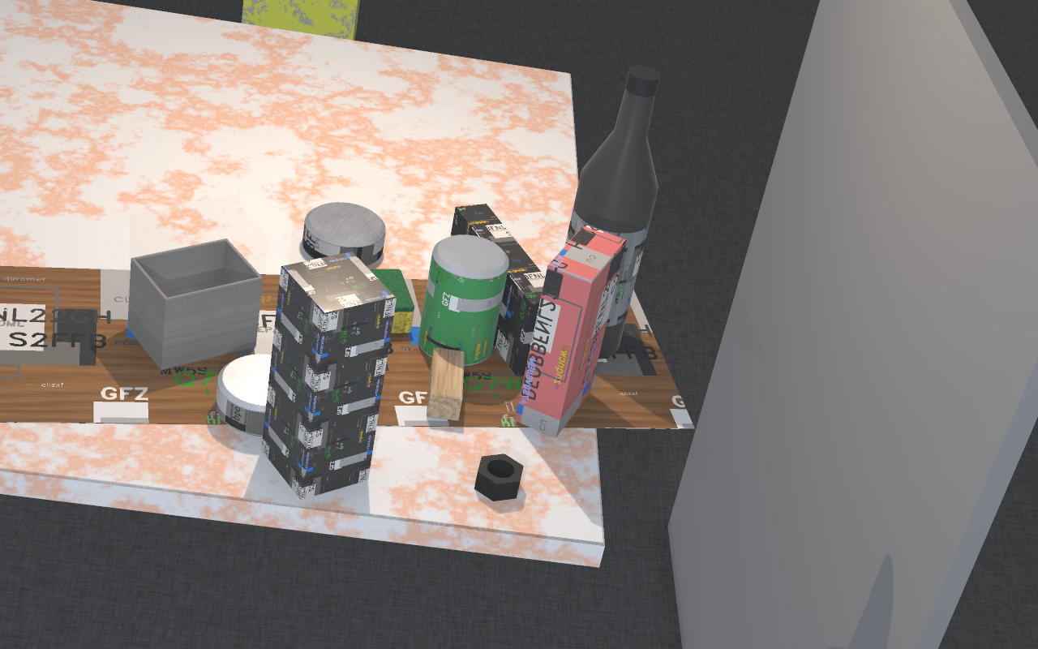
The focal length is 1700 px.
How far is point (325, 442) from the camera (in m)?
1.435
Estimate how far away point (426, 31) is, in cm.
406.4
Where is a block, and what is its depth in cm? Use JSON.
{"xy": [446, 384], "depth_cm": 158.3}
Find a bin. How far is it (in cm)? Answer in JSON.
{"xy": [194, 313], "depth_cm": 155.8}
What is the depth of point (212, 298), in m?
1.560
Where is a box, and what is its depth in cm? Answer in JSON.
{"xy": [569, 329], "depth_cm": 152.5}
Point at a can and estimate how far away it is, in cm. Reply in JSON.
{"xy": [344, 232], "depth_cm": 175.8}
